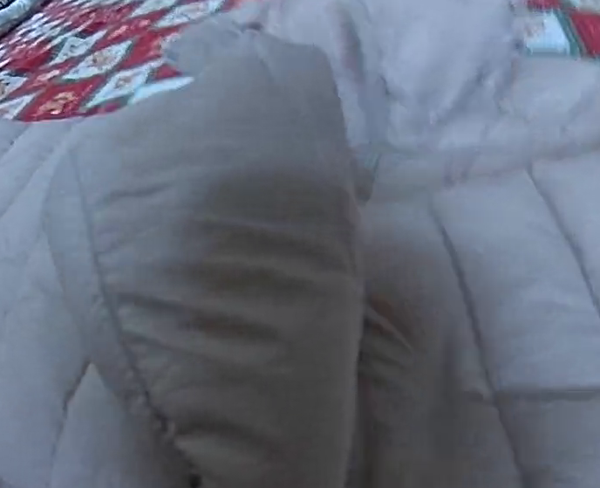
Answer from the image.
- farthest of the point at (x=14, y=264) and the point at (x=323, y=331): the point at (x=14, y=264)
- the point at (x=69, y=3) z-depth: 113.1 centimeters
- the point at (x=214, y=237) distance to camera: 11.1 centimeters
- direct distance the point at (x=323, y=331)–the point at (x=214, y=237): 3.0 centimeters
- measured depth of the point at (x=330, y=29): 29.9 centimeters
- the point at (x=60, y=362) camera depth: 17.4 centimeters
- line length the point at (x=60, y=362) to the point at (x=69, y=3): 124.6 centimeters
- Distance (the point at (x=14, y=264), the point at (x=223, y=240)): 15.2 centimeters
